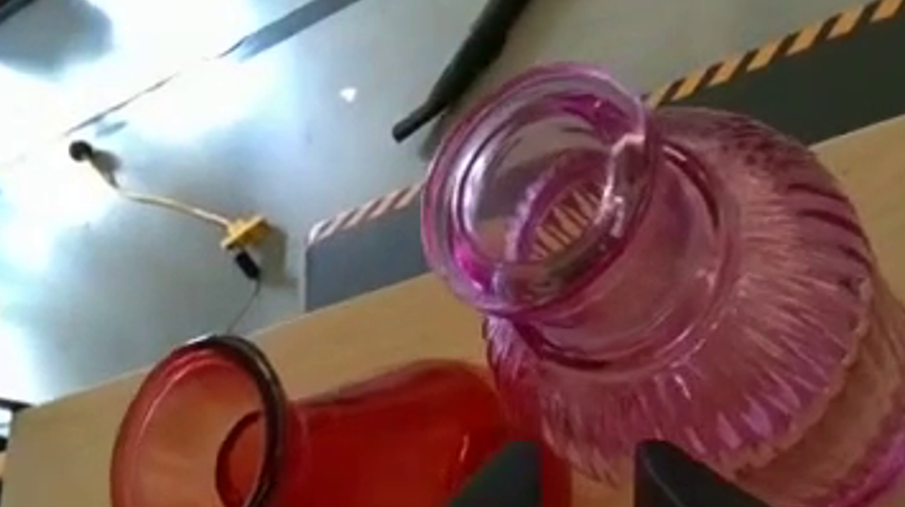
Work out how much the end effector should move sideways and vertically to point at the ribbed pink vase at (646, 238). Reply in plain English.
Move the gripper 0.6 centimetres to the right and 2.9 centimetres up.

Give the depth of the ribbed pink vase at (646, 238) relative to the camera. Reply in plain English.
It's about 10.8 centimetres away.

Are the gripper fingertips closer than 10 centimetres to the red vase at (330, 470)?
yep

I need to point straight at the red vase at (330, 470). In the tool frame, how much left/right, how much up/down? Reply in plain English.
In the gripper's own frame, pointing the fingers straight at the red vase at (330, 470) calls for a shift of 4.7 centimetres to the left and 2.5 centimetres down.

